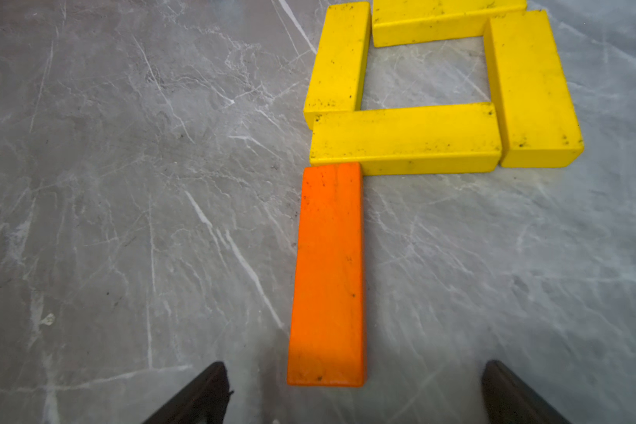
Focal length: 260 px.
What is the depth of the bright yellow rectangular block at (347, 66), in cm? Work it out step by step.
Physical size ≈ 3.1 cm
Edges: (315, 61), (365, 69)
Apparent size = √((365 - 315)² + (69 - 61)²) = 51 px
Depth = focal length × physical size / apparent size = 260 × 3.1 / 51 = 15.8 cm
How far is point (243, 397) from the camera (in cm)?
10.9
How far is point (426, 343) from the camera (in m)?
0.106
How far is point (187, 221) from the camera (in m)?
0.147
